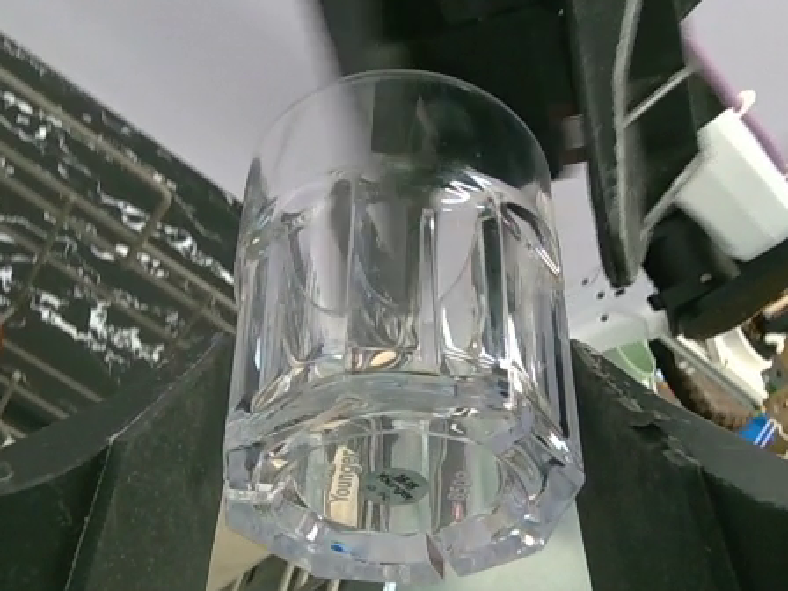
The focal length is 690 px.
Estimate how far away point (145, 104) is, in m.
0.791
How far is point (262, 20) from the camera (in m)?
0.732
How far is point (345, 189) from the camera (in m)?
0.141
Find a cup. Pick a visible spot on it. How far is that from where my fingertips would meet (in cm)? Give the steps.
Where the fingertips would meet: pixel (401, 357), depth ≈ 14.9 cm
Cup: pixel (401, 447), depth ≈ 11.3 cm
Forward = object depth − fingertip depth = 11.3 − 14.9 = -3.6 cm
Right of the fingertips ≈ 0.0 cm
Down from the fingertips ≈ 1.0 cm
Total distance = √(forward² + right² + down²) = √((-3.6)² + 0.0² + 1.0²) = 3.7 cm
